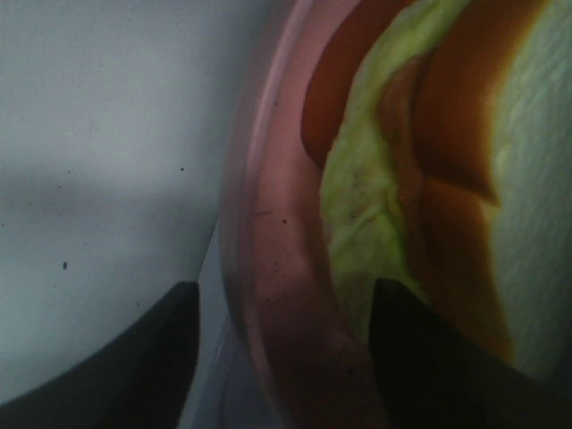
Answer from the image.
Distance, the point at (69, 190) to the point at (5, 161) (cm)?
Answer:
Approx. 2 cm
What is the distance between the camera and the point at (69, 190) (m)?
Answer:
Approx. 0.16 m
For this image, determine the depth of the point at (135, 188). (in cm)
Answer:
Approx. 18 cm
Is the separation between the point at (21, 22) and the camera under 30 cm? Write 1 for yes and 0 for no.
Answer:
1
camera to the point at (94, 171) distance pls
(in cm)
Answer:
Approx. 17 cm
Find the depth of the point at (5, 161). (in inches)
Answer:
Approx. 6 in
